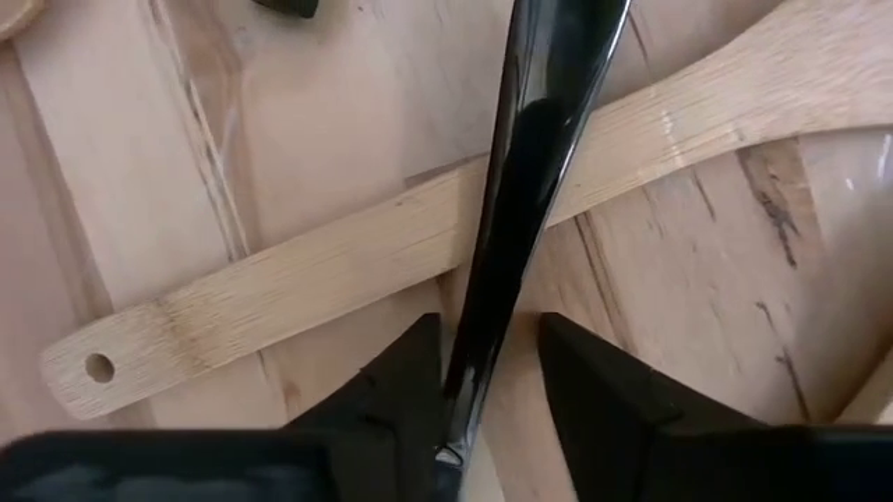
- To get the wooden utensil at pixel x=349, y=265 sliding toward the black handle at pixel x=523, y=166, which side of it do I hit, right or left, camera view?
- Left
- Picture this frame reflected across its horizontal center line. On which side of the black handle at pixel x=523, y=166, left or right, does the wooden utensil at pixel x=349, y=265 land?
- Left
